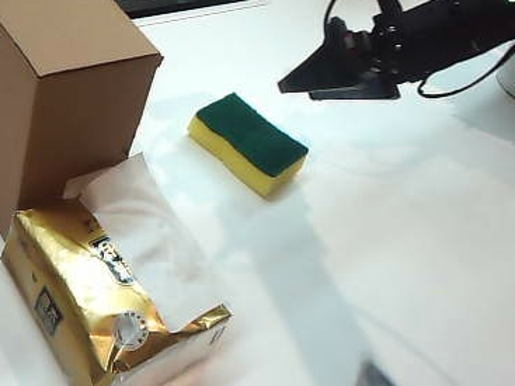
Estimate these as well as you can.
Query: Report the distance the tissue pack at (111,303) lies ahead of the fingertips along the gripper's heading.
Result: Approx. 0.231 metres.
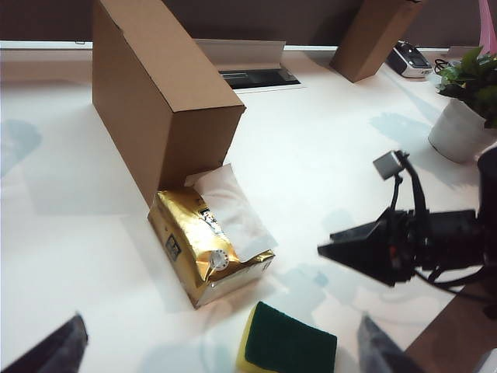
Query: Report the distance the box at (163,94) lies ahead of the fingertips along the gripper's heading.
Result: Approx. 0.296 metres.
